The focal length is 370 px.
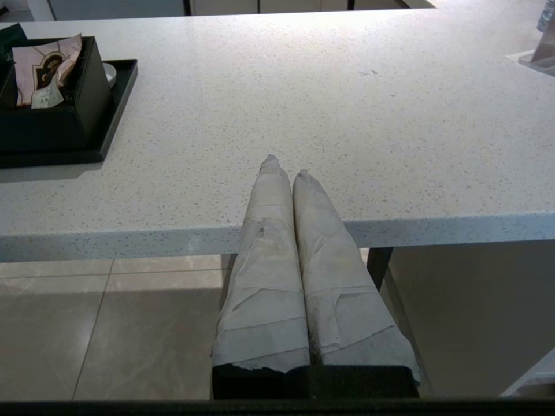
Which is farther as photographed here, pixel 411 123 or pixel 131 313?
pixel 131 313

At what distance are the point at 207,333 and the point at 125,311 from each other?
287mm

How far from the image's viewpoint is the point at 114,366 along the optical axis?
107.8 cm

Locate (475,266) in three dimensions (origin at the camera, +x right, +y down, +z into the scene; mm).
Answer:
(416, 123, 797)

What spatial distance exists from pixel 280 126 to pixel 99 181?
19.9 cm

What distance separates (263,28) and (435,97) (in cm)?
31.8

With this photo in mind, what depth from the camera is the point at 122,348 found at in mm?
1113

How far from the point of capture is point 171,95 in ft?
1.529

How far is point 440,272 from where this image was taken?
92.8 centimetres

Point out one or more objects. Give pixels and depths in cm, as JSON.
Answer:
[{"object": "sachet", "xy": [44, 69], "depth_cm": 37.1}]

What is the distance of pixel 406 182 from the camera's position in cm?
35.3

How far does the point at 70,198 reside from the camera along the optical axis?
1.085 feet

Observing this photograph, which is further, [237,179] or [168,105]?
[168,105]

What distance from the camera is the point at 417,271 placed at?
104.1cm

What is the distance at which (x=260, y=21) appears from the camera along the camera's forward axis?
2.130 feet

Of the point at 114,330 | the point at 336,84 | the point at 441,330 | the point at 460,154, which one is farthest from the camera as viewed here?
the point at 114,330

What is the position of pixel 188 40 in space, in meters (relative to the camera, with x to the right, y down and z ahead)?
(-0.144, -0.270, 0.587)

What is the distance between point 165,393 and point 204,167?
35.95 inches
